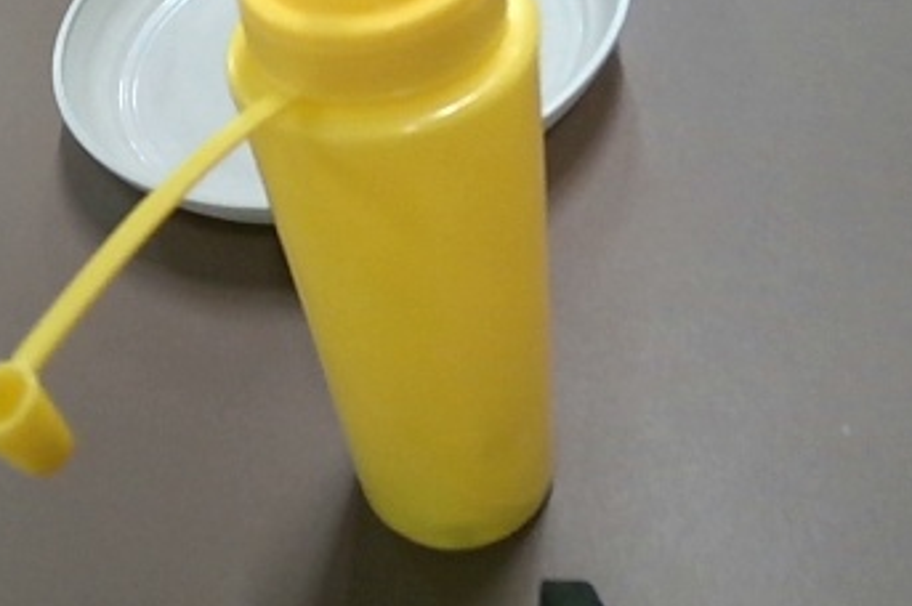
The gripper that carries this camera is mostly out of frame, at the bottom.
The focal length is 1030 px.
the bottle near (x=402, y=253) L-R distance from jaws - Right 1.0 inches
viewer distance to the bottle near (x=402, y=253) - 6.3 inches
vertical TCP jog to the bottle near (x=402, y=253) in wrist frame - Up 2.2 inches
